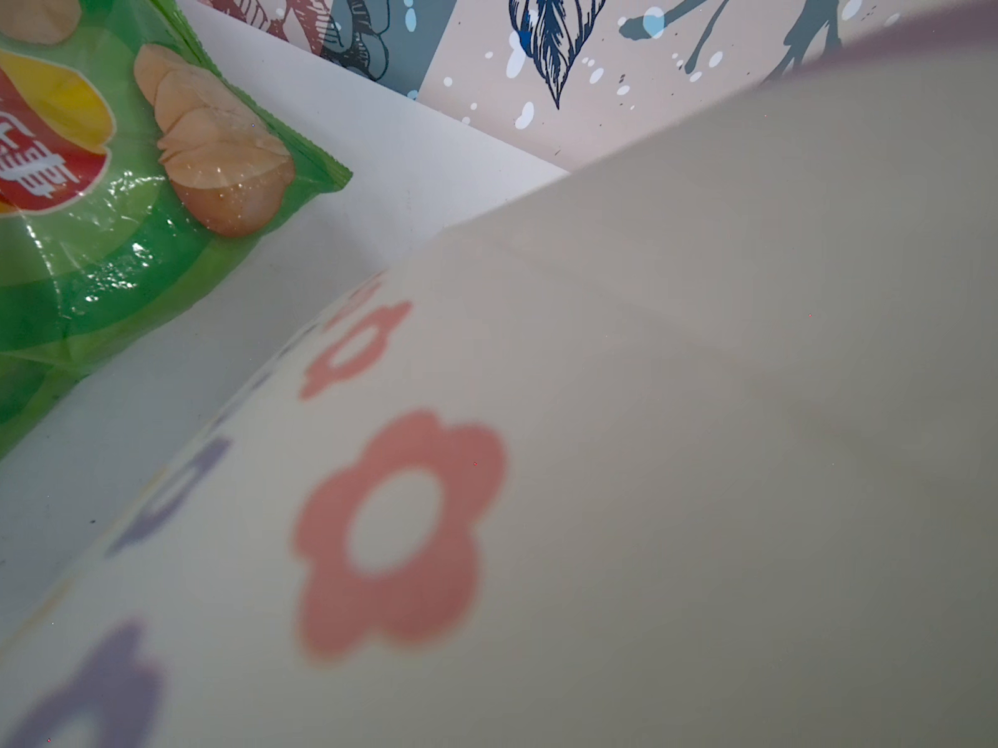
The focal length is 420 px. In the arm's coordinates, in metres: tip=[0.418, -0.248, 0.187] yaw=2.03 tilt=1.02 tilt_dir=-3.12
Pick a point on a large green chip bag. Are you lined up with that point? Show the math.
Large green chip bag: pixel (44, 246)
Spot straight below the gripper: (292, 583)
Offset right in the image ≈ -0.119 m
Offset up in the image ≈ 0.108 m
Image right, in the arm's axes = (cos(yaw), sin(yaw)) = (cos(2.03), sin(2.03)) = (-0.443, 0.896)
Image up, in the arm's axes = (-sin(yaw), cos(yaw)) = (-0.896, -0.443)
Move = offset right × image right + offset up × image up = -0.119 × (-0.443, 0.896) + 0.108 × (-0.896, -0.443) = (-0.044, -0.154) m
Target = tip + move = (0.418, -0.248) + (-0.044, -0.154) = (0.374, -0.402) m
Length of the move = √((-0.044)² + (-0.154)²) = 0.160 m
Lined up (within 0.02 m)? 0.160 ≥ 0.02, so no
